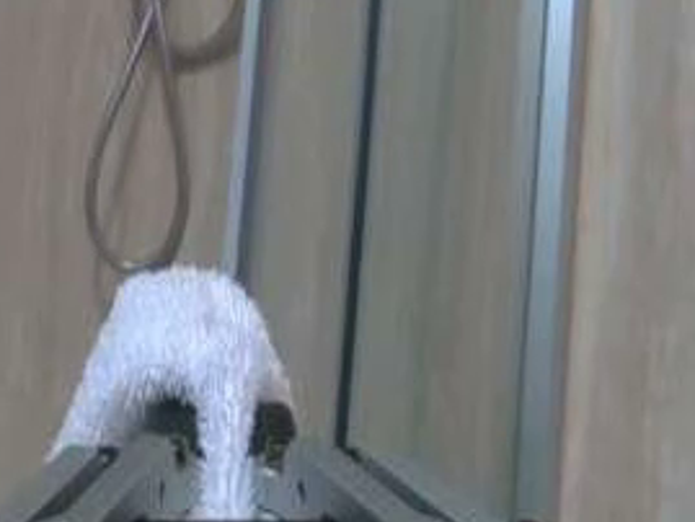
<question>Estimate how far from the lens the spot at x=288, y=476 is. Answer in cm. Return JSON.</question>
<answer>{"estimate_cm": 19.5}</answer>
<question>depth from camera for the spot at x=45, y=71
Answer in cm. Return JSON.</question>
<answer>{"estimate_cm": 107.1}</answer>
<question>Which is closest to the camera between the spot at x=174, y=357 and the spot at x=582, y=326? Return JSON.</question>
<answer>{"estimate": "spot at x=174, y=357"}</answer>
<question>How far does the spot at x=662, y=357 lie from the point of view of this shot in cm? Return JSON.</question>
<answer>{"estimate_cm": 78.1}</answer>
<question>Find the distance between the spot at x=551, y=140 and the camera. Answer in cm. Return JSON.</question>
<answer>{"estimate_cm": 79.9}</answer>
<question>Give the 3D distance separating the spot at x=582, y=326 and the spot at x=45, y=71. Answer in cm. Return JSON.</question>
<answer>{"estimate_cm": 70.1}</answer>
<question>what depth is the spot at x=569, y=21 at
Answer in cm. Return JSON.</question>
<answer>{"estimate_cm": 79.4}</answer>
